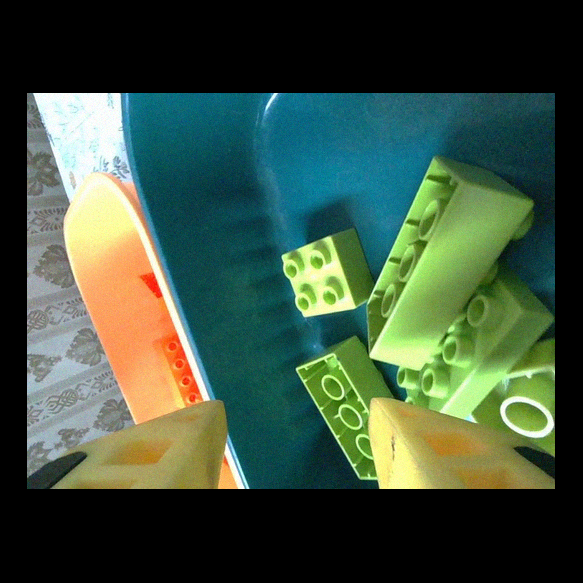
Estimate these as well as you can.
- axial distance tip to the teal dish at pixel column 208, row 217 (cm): 8
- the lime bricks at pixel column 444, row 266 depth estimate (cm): 9
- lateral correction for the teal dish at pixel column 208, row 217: left
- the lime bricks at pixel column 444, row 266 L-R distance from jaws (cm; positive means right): +4
